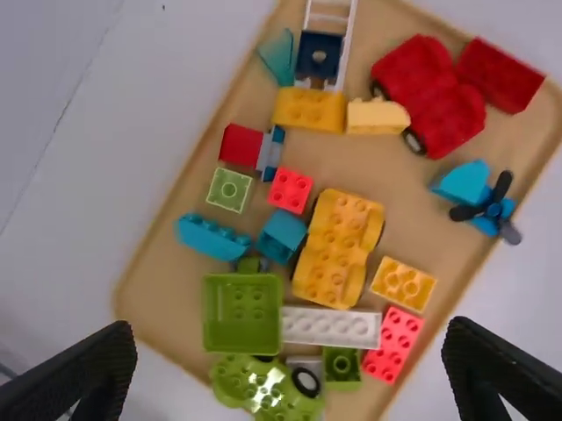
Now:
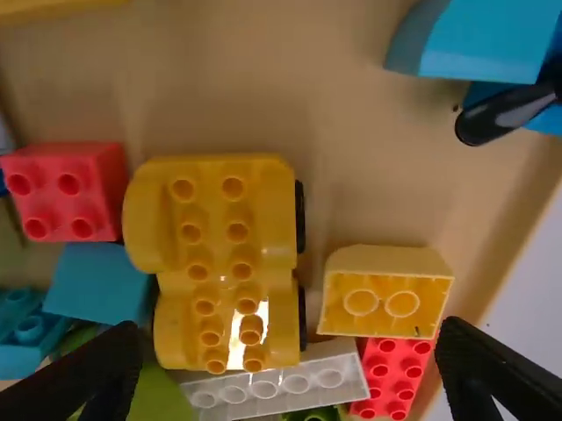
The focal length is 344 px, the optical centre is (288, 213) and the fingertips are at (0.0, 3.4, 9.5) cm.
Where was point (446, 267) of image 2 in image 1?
[434, 275]
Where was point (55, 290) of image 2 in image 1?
[271, 222]
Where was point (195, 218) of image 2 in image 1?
[341, 215]
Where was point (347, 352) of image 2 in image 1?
[376, 312]
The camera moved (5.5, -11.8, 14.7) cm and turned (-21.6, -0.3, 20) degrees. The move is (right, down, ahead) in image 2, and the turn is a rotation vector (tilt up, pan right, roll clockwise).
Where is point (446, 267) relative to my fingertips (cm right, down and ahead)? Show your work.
Same point in image 1: (434, 275)
Lens distortion: small
With the camera's turn undone = (434, 275) rotated by (21.6, 0.3, -20) degrees = (431, 90)
Parallax in y = 90 - 267 = -177 px
Pixels from centre = 90 - 213 = -123 px
Depth = (focal length × move down - pixels from centre × move ahead) / parallax = (344 × (-11.8) - (-123) × 14.7) / (-177) = (-4059.2 - (-1808.1)) / (-177) = -2251.1 / (-177) = 12.7 cm
Right of the camera = (x - centre x) × depth / focal length = (446 - 288) × 12.7 / 344 = 5.8 cm
Down from the camera = (y - centre y) × depth / focal length = (267 - 213) × 12.7 / 344 = 2.0 cm
Offset = (right, down, depth) - fingertips = (5.8, 2.0, 12.7) - (0.0, 3.4, 9.5) = (5.8, -1.4, 3.2) cm
Would closing now pinch that exact spot? no
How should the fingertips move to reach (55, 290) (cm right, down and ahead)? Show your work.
Same point in image 1: (271, 222)
Lens distortion: small
With the camera's turn undone = (271, 222) rotated by (21.6, 0.3, -20) degrees = (253, 95)
Parallax in x = 253 - 55 = 198 px
Pixels from centre = 253 - 288 = -35 px
Depth = (focal length × move right - pixels from centre × move ahead) / parallax = (344 × 5.5 - (-35) × 14.7) / 198 = (1892 - (-514.5)) / 198 = 2406.5 / 198 = 12.2 cm
Right of the camera = (x - centre x) × depth / focal length = (55 - 288) × 12.2 / 344 = -8.3 cm
Down from the camera = (y - centre y) × depth / focal length = (290 - 213) × 12.2 / 344 = 2.7 cm
Offset = (right, down, depth) - fingertips = (-8.3, 2.7, 12.2) - (0.0, 3.4, 9.5) = (-8.3, -0.7, 2.7) cm
Would closing now pinch that exact spot? no
